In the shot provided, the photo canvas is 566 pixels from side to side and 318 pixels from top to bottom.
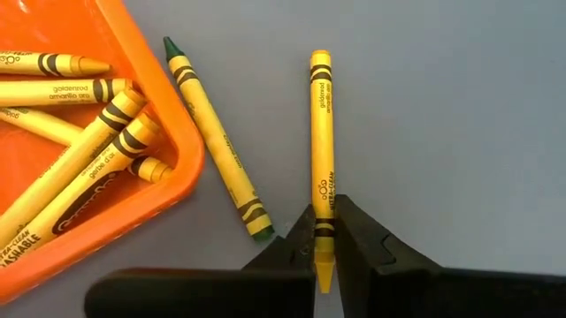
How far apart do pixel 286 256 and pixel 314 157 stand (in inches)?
2.01

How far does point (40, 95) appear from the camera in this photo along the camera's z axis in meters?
0.100

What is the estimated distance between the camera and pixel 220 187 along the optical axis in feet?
0.356

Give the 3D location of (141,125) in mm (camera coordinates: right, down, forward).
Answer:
(-47, -12, 93)

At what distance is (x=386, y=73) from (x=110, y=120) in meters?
0.107

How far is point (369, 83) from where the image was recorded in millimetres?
120

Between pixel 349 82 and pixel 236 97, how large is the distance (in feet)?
0.156

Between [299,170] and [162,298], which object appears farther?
[299,170]

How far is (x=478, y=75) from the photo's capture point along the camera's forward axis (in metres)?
0.123

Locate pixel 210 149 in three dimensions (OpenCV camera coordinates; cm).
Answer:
(-2.8, -0.5, 10.7)

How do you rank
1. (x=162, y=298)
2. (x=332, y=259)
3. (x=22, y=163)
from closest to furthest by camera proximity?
(x=162, y=298), (x=332, y=259), (x=22, y=163)

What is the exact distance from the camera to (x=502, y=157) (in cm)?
11.5

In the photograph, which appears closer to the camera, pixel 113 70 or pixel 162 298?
pixel 162 298

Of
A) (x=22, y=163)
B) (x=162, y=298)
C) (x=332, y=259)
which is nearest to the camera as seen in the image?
(x=162, y=298)

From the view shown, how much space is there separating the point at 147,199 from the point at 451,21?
144mm

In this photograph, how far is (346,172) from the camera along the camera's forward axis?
4.39 inches

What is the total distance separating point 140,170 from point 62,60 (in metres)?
0.051

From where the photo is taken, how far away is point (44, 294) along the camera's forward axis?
99 mm

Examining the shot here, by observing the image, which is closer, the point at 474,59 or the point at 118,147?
the point at 118,147

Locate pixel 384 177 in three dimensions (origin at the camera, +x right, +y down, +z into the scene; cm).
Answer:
(3.9, 0.6, 11.2)

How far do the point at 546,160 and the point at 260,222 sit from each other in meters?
0.118

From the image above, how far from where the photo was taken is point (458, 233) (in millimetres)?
108

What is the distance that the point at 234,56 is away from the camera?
0.121 meters
